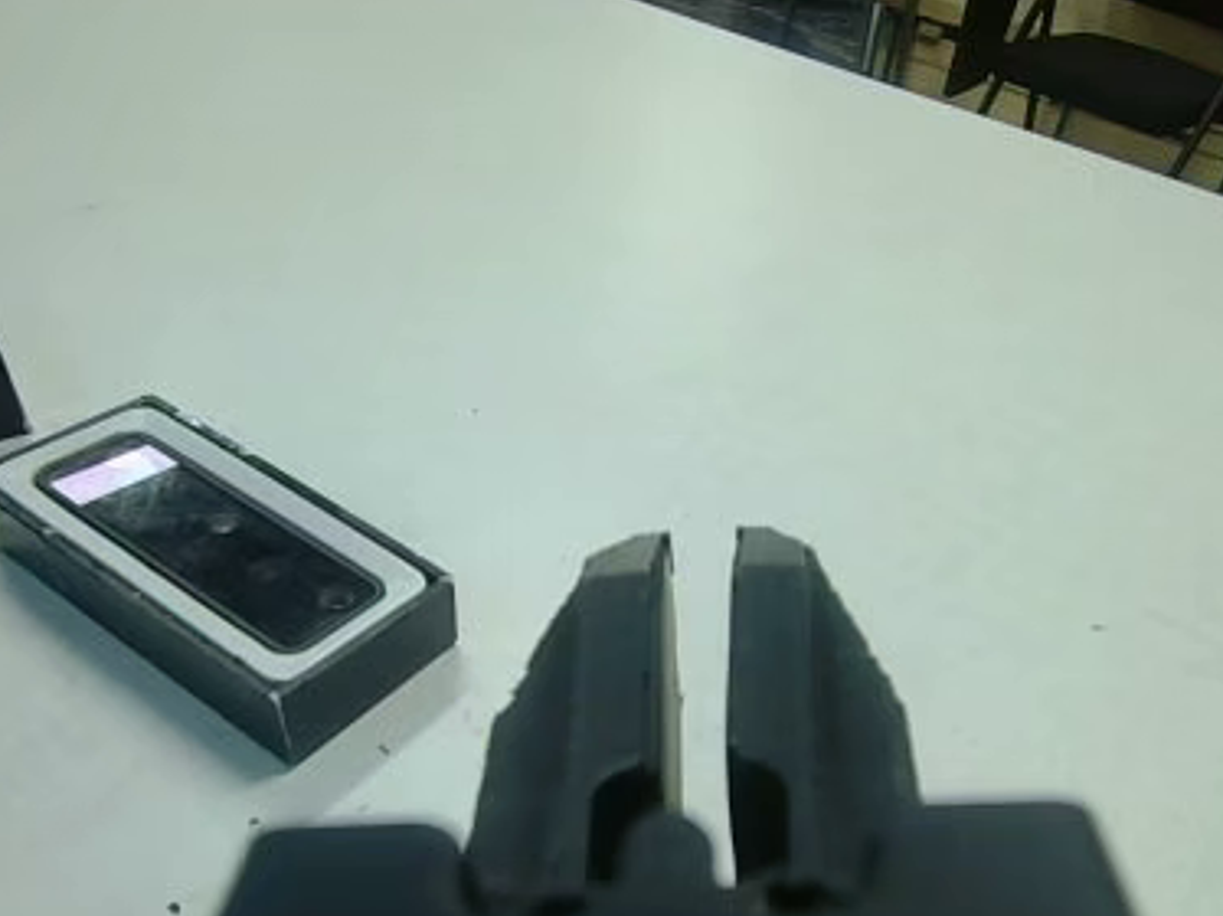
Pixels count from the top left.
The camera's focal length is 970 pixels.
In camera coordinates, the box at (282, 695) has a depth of 19.1 cm.
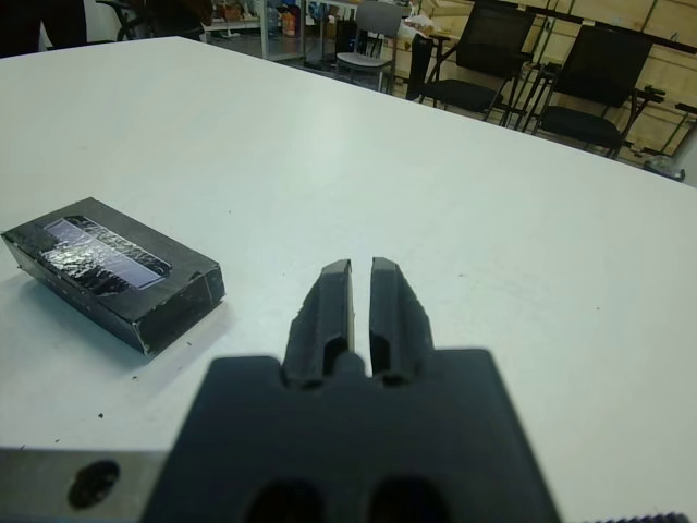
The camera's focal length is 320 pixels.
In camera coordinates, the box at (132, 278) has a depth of 17.0 cm.
